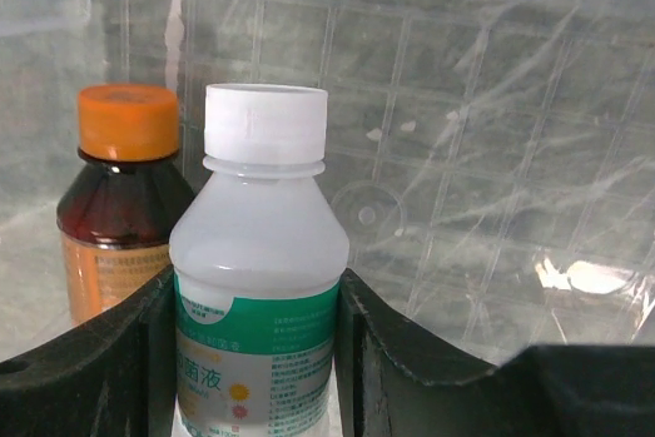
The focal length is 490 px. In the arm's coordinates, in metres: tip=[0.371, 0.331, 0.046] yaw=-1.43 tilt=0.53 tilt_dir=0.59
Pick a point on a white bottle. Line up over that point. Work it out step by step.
White bottle: at (259, 249)
Spot straight below the gripper: (270, 271)
Offset right in the image ~ 0.007 m (measured parallel to the ground, though from here the point appears left of the landing spot)
Offset up in the image ~ 0.025 m
Image right, in the arm's axes = (cos(yaw), sin(yaw)) = (cos(-1.43), sin(-1.43)) = (0.140, -0.990)
Image up, in the arm's axes = (-sin(yaw), cos(yaw)) = (0.990, 0.140)
Move = offset right * image right + offset up * image up = 0.007 * (0.140, -0.990) + 0.025 * (0.990, 0.140) = (0.026, -0.003) m
Target = tip + move = (0.371, 0.331) + (0.026, -0.003) = (0.397, 0.328) m
Length of the move = sqrt(0.026**2 + (-0.003)**2) = 0.026 m
Lined up before moving (within 0.02 m)? 0.026 >= 0.02, so no
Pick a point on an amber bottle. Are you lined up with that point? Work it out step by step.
Amber bottle: at (128, 197)
Spot straight below the gripper: (270, 271)
Offset right in the image ~ -0.042 m
Offset up in the image ~ 0.022 m
Image right, in the arm's axes = (cos(yaw), sin(yaw)) = (cos(-1.43), sin(-1.43)) = (0.140, -0.990)
Image up, in the arm's axes = (-sin(yaw), cos(yaw)) = (0.990, 0.140)
Move = offset right * image right + offset up * image up = -0.042 * (0.140, -0.990) + 0.022 * (0.990, 0.140) = (0.016, 0.045) m
Target = tip + move = (0.371, 0.331) + (0.016, 0.045) = (0.387, 0.376) m
Length of the move = sqrt(0.016**2 + 0.045**2) = 0.048 m
Lined up (within 0.02 m)? 0.048 >= 0.02, so no
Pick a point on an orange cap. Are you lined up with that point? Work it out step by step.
Orange cap: at (128, 119)
Spot straight below the gripper: (270, 271)
Offset right in the image ~ -0.040 m
Offset up in the image ~ 0.045 m
Image right, in the arm's axes = (cos(yaw), sin(yaw)) = (cos(-1.43), sin(-1.43)) = (0.140, -0.990)
Image up, in the arm's axes = (-sin(yaw), cos(yaw)) = (0.990, 0.140)
Move = offset right * image right + offset up * image up = -0.040 * (0.140, -0.990) + 0.045 * (0.990, 0.140) = (0.039, 0.046) m
Target = tip + move = (0.371, 0.331) + (0.039, 0.046) = (0.410, 0.377) m
Length of the move = sqrt(0.039**2 + 0.046**2) = 0.060 m
Lined up (within 0.02 m)? 0.060 >= 0.02, so no
